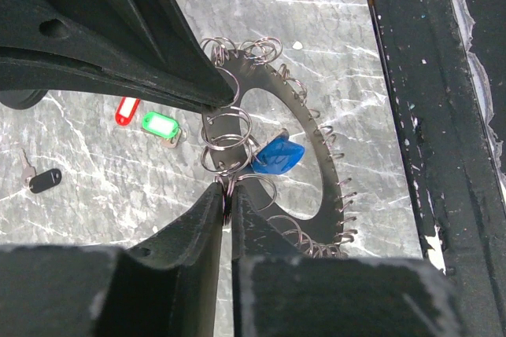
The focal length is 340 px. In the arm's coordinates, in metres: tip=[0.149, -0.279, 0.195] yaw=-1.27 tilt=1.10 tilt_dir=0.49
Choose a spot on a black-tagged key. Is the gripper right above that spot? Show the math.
Black-tagged key: pixel (47, 180)
Where the gripper would land: (306, 203)
Offset right in the image: about -0.324 m
Offset up in the image: about 0.028 m
Image right, in the arm's axes = (cos(yaw), sin(yaw)) = (cos(-1.27), sin(-1.27)) = (0.296, -0.955)
Image up, in the arm's axes = (-sin(yaw), cos(yaw)) = (0.955, 0.296)
Move = offset right * image right + offset up * image up = -0.324 * (0.296, -0.955) + 0.028 * (0.955, 0.296) = (-0.069, 0.318) m
Goal = tip + move = (0.149, -0.279) + (-0.069, 0.318) = (0.080, 0.039) m
Distance to move = sqrt((-0.069)^2 + 0.318^2) = 0.325 m
Lined up (within 0.02 m)? 0.325 >= 0.02, so no
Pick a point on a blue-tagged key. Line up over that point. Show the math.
Blue-tagged key: pixel (278, 155)
Where the gripper would land: (306, 203)
Offset right in the image: about 0.016 m (measured parallel to the ground, though from here the point appears left of the landing spot)
Offset up in the image: about 0.020 m
Image right, in the arm's axes = (cos(yaw), sin(yaw)) = (cos(-1.27), sin(-1.27)) = (0.296, -0.955)
Image up, in the arm's axes = (-sin(yaw), cos(yaw)) = (0.955, 0.296)
Move = offset right * image right + offset up * image up = 0.016 * (0.296, -0.955) + 0.020 * (0.955, 0.296) = (0.024, -0.009) m
Goal = tip + move = (0.149, -0.279) + (0.024, -0.009) = (0.173, -0.288) m
Distance to move = sqrt(0.024^2 + (-0.009)^2) = 0.026 m
Already lined up (within 0.02 m)? 0.026 >= 0.02, so no
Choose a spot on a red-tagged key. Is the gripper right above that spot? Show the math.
Red-tagged key: pixel (128, 105)
Where the gripper would land: (306, 203)
Offset right in the image: about -0.204 m
Offset up in the image: about 0.114 m
Image right, in the arm's axes = (cos(yaw), sin(yaw)) = (cos(-1.27), sin(-1.27)) = (0.296, -0.955)
Image up, in the arm's axes = (-sin(yaw), cos(yaw)) = (0.955, 0.296)
Move = offset right * image right + offset up * image up = -0.204 * (0.296, -0.955) + 0.114 * (0.955, 0.296) = (0.048, 0.229) m
Goal = tip + move = (0.149, -0.279) + (0.048, 0.229) = (0.197, -0.050) m
Distance to move = sqrt(0.048^2 + 0.229^2) = 0.234 m
Lined up (within 0.02 m)? 0.234 >= 0.02, so no
